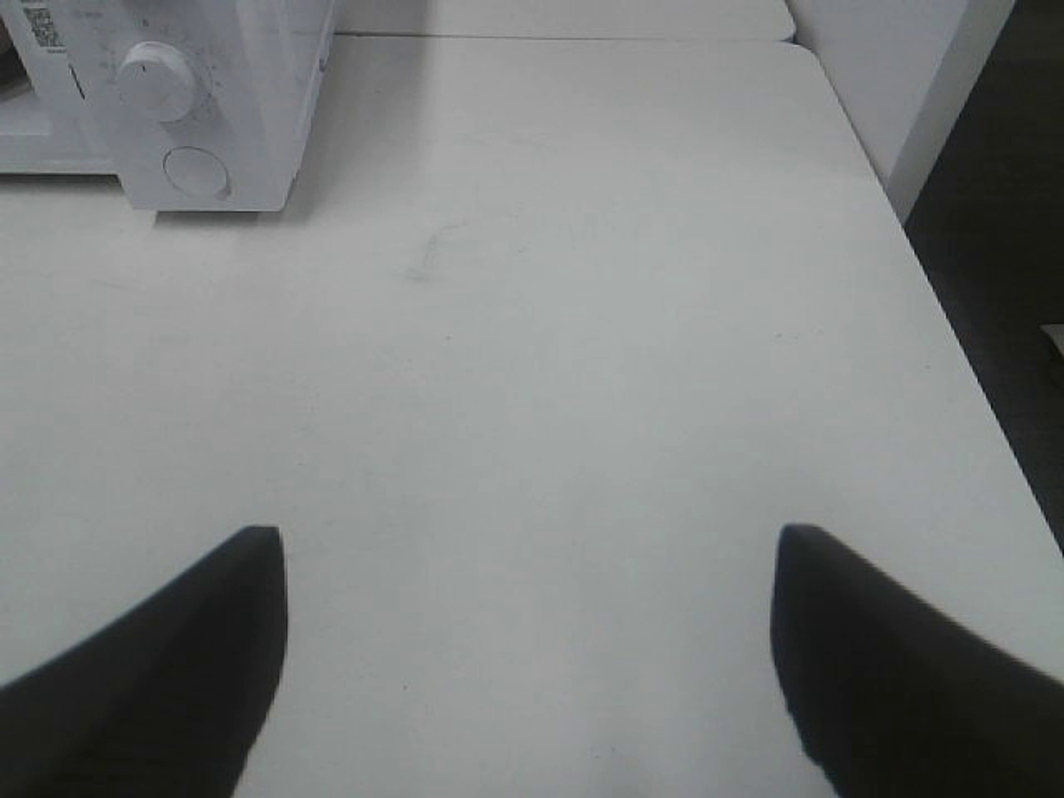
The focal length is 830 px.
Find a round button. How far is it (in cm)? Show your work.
Pixel: (157, 75)
Edge pixels: (144, 114), (177, 48)
Apparent size = √((177 − 144)² + (114 − 48)²) = 74 px
True size ≈ 3.9 cm
Depth = focal length × true size / apparent size = 830 × 3.9 / 74 = 43.7 cm
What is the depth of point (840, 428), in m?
0.443
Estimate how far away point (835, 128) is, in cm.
62.3
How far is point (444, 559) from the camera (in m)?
0.387
